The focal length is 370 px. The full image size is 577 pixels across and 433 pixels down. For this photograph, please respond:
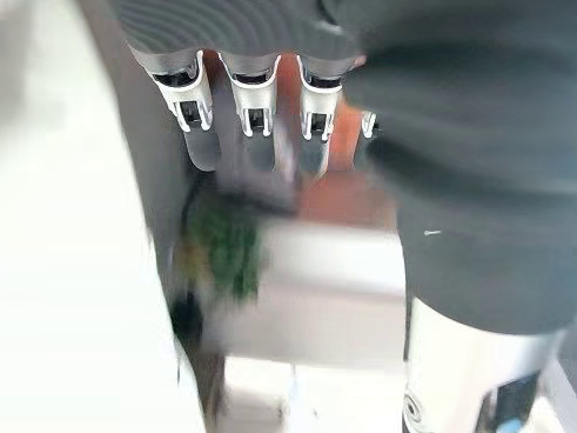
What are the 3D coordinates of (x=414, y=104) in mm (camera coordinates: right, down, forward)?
(17, -15, 52)

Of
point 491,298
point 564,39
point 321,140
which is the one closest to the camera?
point 564,39

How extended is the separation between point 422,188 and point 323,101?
0.302 feet

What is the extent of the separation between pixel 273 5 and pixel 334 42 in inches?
0.51

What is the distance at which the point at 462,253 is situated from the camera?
0.202 ft

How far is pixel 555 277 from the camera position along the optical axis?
58 mm

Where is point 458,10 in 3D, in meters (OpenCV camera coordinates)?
(0.019, -0.023, 0.043)

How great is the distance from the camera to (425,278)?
7.0 cm

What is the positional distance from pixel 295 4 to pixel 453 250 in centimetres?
4.9

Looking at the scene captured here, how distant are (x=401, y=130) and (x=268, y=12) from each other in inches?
1.28

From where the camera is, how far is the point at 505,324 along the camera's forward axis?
0.066 metres

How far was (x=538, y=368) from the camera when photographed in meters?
0.075

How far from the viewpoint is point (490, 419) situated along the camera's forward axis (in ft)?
0.287

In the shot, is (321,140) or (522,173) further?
(321,140)

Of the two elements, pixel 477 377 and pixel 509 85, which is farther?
pixel 477 377

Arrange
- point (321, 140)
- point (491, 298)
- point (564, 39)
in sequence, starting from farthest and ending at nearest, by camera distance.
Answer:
point (321, 140), point (491, 298), point (564, 39)

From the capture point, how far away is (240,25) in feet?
0.232

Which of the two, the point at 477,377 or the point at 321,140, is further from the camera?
the point at 321,140

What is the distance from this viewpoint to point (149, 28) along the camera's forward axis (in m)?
0.079

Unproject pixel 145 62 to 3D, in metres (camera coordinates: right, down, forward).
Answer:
(-0.037, -0.040, 0.097)

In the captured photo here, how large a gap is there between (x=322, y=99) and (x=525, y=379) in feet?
0.350

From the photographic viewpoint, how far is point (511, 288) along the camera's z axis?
61 mm
